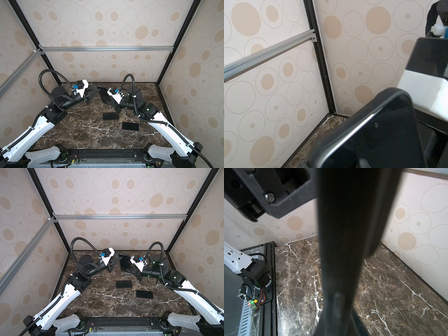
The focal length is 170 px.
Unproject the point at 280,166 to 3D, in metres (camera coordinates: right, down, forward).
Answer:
(-0.235, 0.324, 0.751)

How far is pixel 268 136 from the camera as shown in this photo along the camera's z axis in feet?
2.267

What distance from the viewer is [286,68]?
0.742m

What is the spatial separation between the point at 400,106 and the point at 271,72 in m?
0.649

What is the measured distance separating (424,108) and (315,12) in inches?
31.52

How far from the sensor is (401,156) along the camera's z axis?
0.114 meters

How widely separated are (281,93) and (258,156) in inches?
9.24

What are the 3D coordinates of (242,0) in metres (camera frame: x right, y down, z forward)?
(-0.316, -0.264, 0.554)

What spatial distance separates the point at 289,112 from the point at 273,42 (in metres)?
0.298

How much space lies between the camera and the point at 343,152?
0.291 ft

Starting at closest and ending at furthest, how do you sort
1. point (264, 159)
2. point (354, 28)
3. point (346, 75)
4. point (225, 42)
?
point (225, 42), point (264, 159), point (354, 28), point (346, 75)

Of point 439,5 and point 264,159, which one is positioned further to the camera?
point 264,159

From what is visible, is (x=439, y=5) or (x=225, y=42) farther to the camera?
(x=225, y=42)

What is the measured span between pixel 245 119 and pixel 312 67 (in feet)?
1.270

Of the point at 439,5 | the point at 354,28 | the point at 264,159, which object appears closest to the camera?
the point at 439,5

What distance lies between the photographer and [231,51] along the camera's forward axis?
54.1 centimetres

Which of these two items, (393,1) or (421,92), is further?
(393,1)

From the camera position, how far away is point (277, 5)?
2.208 feet

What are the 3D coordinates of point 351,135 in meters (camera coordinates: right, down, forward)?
(0.008, 0.024, 0.090)

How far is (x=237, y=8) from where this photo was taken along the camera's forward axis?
54.3cm

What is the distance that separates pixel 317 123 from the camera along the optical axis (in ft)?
3.075

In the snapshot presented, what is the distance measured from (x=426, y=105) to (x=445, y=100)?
11mm

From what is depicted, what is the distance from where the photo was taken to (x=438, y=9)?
0.580ft
